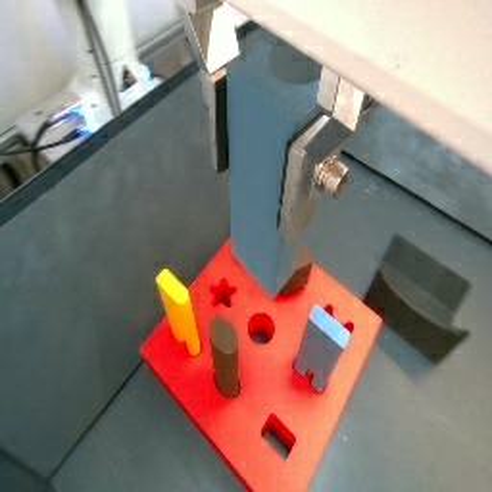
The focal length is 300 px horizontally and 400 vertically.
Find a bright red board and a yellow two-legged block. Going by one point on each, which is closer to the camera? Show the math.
Bright red board: at (270, 381), depth ≈ 36.8 cm
Yellow two-legged block: at (177, 300), depth ≈ 30.5 cm
Depths: 30.5 < 36.8
Answer: yellow two-legged block
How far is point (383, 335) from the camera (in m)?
0.45
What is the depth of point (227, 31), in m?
0.13
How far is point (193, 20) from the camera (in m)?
0.12
